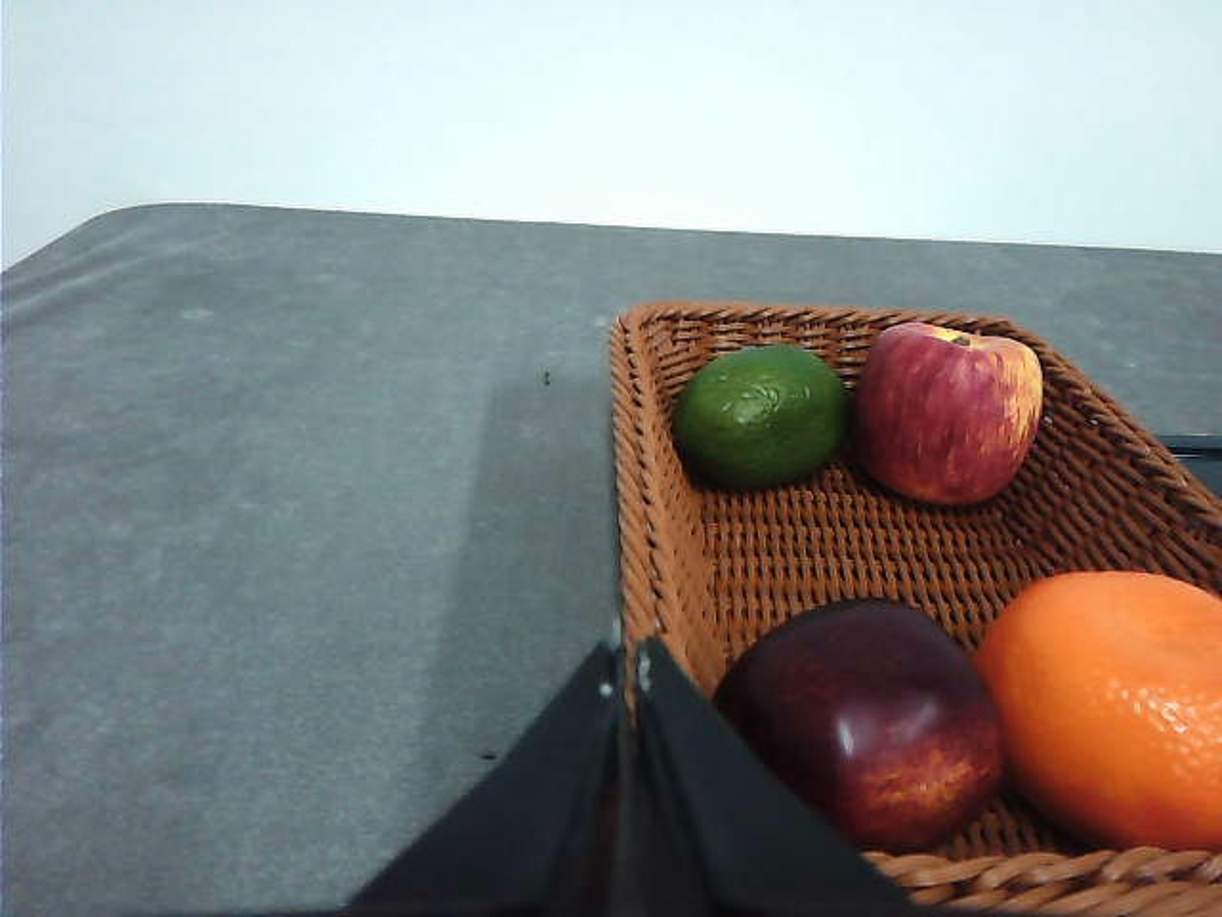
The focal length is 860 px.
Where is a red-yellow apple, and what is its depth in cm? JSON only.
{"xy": [948, 400], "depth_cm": 32.8}
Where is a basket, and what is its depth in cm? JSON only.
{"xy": [718, 564], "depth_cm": 32.4}
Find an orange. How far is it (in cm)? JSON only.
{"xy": [1100, 663], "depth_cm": 21.1}
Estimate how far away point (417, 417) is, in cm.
42.7
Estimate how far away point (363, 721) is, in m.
0.267
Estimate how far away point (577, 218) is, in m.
0.712
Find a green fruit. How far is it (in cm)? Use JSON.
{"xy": [757, 421], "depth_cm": 33.6}
